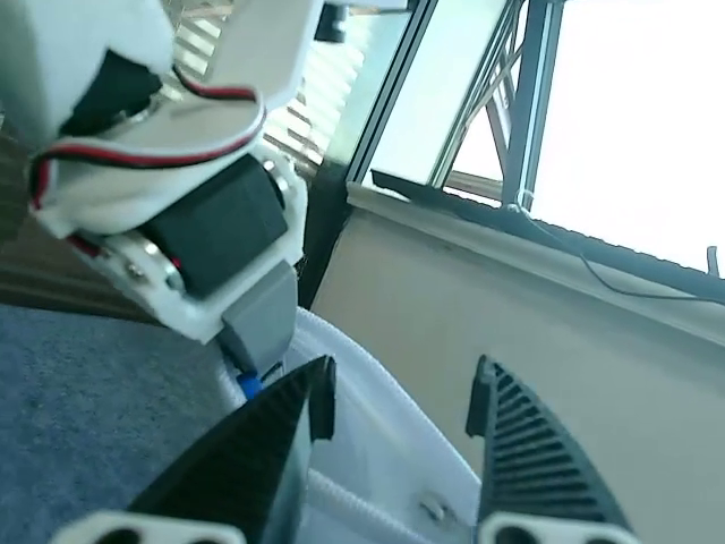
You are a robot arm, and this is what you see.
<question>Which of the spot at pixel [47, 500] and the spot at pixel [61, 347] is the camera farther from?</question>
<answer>The spot at pixel [61, 347].</answer>
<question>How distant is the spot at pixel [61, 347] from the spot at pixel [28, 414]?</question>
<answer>141 millimetres.</answer>
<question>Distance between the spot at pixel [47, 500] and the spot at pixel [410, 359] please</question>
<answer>421 millimetres.</answer>
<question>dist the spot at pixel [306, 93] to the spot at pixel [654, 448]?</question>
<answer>598 millimetres.</answer>
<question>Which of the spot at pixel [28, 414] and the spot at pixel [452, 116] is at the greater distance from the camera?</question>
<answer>The spot at pixel [452, 116].</answer>
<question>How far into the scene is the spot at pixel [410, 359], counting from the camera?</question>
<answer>647 millimetres.</answer>
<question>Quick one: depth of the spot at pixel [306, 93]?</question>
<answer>724 millimetres.</answer>
